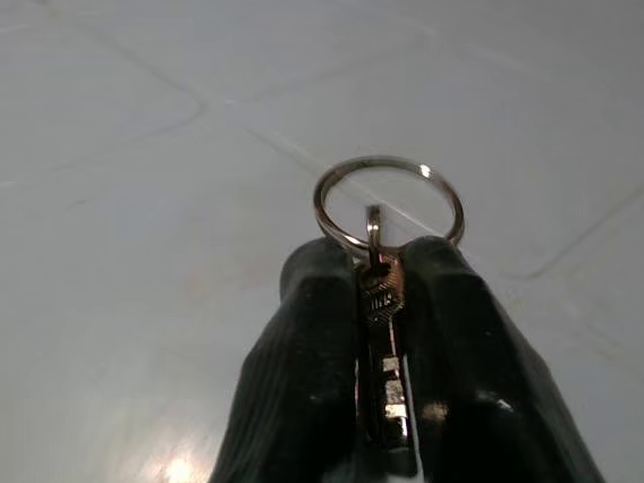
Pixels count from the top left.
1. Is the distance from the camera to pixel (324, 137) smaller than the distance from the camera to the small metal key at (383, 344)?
no
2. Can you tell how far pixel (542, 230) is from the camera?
Its depth is about 13.1 centimeters.
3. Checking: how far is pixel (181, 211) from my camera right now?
13.2 centimeters from the camera.
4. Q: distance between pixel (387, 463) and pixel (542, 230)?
Estimated: 8.2 centimeters.
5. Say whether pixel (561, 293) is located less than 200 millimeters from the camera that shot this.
yes
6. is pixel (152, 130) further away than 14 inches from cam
no
